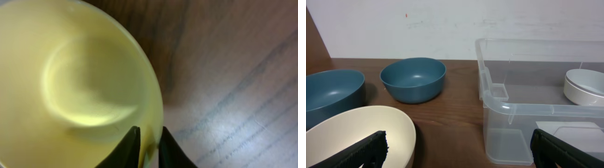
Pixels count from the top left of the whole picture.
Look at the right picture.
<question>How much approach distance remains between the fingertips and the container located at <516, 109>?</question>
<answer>6.8cm.</answer>
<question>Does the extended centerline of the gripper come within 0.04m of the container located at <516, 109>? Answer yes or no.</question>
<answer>No.</answer>
